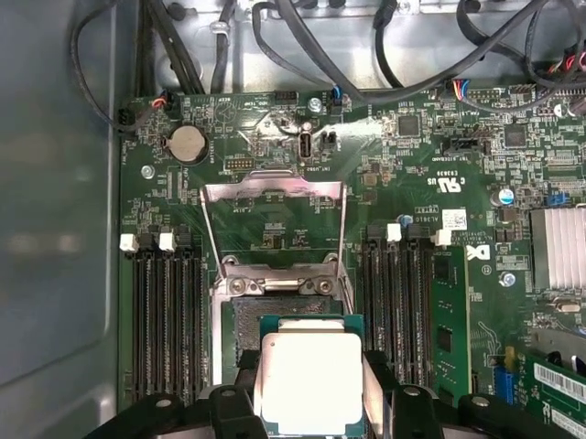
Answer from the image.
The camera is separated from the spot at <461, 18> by 19 cm.
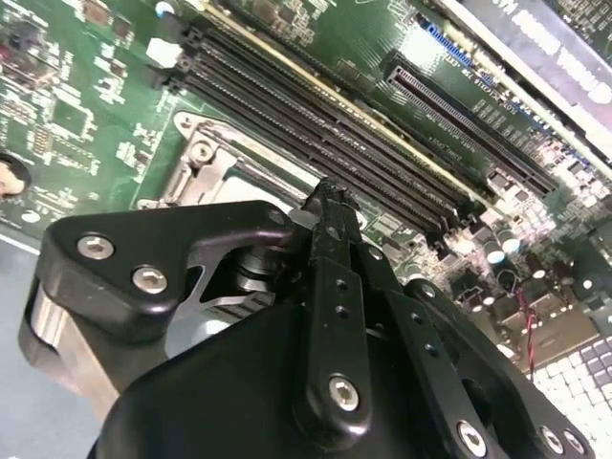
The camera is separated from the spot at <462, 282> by 21 cm.
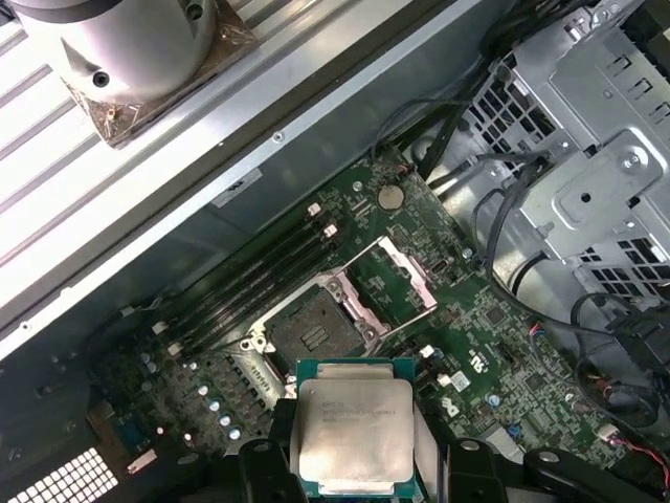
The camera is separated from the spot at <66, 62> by 32 cm.
